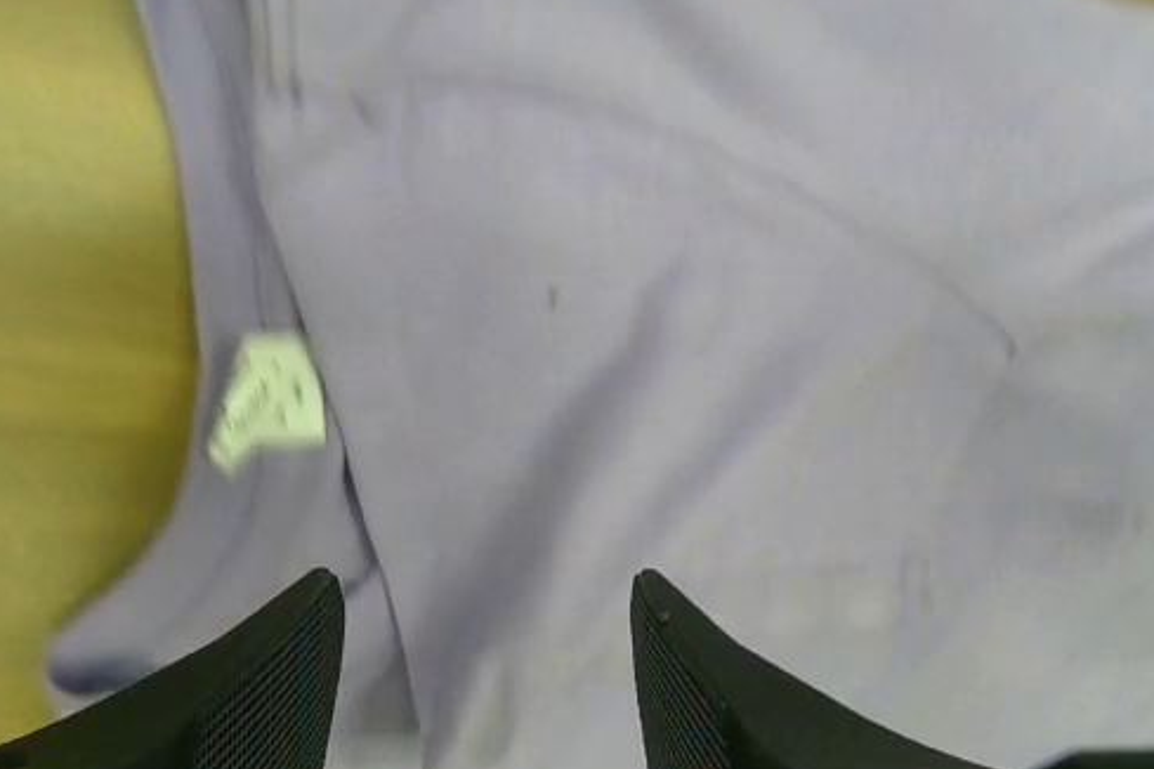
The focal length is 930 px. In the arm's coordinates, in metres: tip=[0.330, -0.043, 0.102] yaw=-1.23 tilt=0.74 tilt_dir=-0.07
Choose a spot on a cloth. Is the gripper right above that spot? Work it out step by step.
Cloth: at (789, 253)
Going straight down, the gripper lands at: (371, 466)
Offset right in the image ≈ 0.121 m
Offset up in the image ≈ 0.053 m
Image right, in the arm's axes = (cos(yaw), sin(yaw)) = (cos(-1.23), sin(-1.23)) = (0.334, -0.942)
Image up, in the arm's axes = (-sin(yaw), cos(yaw)) = (0.942, 0.334)
Move = offset right × image right + offset up × image up = 0.121 × (0.334, -0.942) + 0.053 × (0.942, 0.334) = (0.090, -0.096) m
Goal = tip + move = (0.330, -0.043) + (0.090, -0.096) = (0.420, -0.139) m
Length of the move = √(0.090² + (-0.096)²) = 0.132 m
Lined up (within 0.02 m)? 0.132 ≥ 0.02, so no
